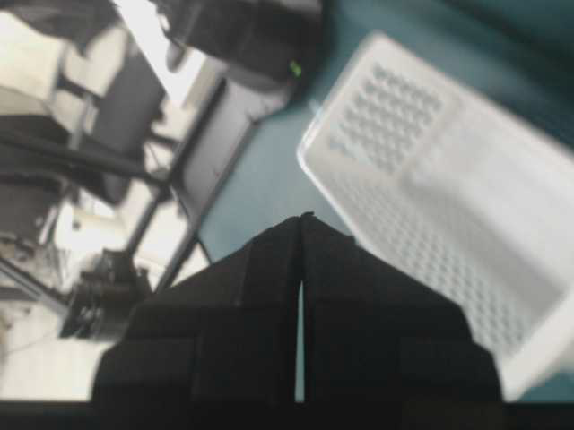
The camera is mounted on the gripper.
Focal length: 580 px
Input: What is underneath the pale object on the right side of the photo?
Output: It is resting on a blue-green surface.
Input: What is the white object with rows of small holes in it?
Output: It is a white plastic basket.
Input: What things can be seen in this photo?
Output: A basket, a blue-green surface, black gripper fingers, and blurry dark furniture or equipment
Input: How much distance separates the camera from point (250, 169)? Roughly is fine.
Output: 73 cm.
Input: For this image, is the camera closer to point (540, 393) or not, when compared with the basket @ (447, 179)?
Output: Yes.
